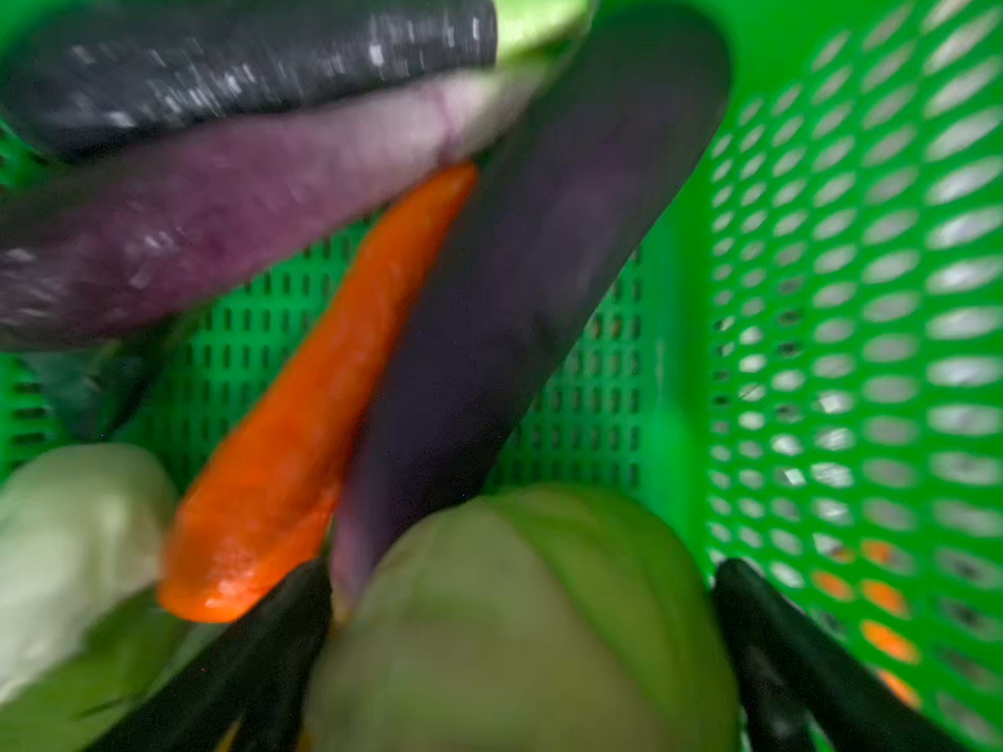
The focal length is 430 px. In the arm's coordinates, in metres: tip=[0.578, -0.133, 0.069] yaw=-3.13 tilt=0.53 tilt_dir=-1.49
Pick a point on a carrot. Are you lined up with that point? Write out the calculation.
Carrot: pixel (317, 414)
Going straight down, the gripper lands at: (519, 590)
Offset right in the image ~ -0.055 m
Offset up in the image ~ 0.034 m
Image right, in the arm's axes = (cos(yaw), sin(yaw)) = (cos(-3.13), sin(-3.13)) = (-1.000, -0.012)
Image up, in the arm's axes = (-sin(yaw), cos(yaw)) = (0.012, -1.000)
Move = offset right * image right + offset up * image up = -0.055 * (-1.000, -0.012) + 0.034 * (0.012, -1.000) = (0.055, -0.033) m
Target = tip + move = (0.578, -0.133) + (0.055, -0.033) = (0.633, -0.166) m
Distance to move = sqrt(0.055**2 + (-0.033)**2) = 0.064 m
Lined up (within 0.02 m)? 0.064 >= 0.02, so no
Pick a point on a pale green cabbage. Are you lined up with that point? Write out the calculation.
Pale green cabbage: pixel (506, 648)
Going straight down, the gripper lands at: (519, 590)
Offset right in the image ~ -0.001 m
Offset up in the image ~ 0.007 m (measured in the arm's xy plane; from this camera angle, the point appears below the landing spot)
Image right, in the arm's axes = (cos(yaw), sin(yaw)) = (cos(-3.13), sin(-3.13)) = (-1.000, -0.012)
Image up, in the arm's axes = (-sin(yaw), cos(yaw)) = (0.012, -1.000)
Move = offset right * image right + offset up * image up = -0.001 * (-1.000, -0.012) + 0.007 * (0.012, -1.000) = (0.001, -0.007) m
Target = tip + move = (0.578, -0.133) + (0.001, -0.007) = (0.579, -0.140) m
Distance to move = sqrt(0.001**2 + (-0.007)**2) = 0.007 m
Lined up (within 0.02 m)? 0.007 < 0.02, so yes
